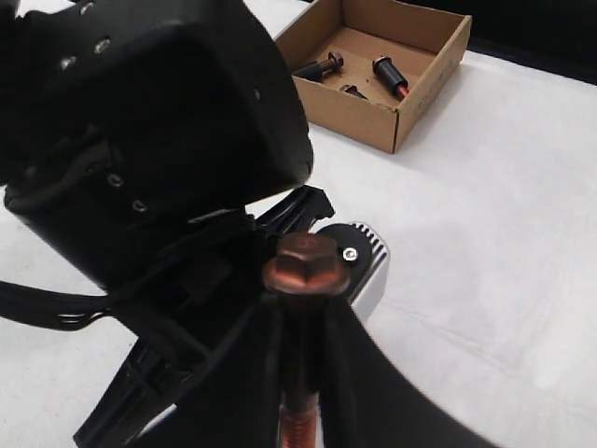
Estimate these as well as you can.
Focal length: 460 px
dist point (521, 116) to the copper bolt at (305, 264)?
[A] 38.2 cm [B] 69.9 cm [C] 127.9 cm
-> A
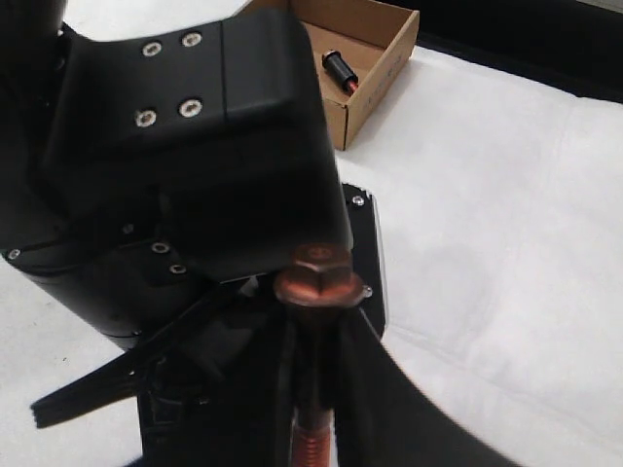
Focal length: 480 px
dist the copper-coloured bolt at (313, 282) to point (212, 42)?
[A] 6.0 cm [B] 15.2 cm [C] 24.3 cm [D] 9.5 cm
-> A
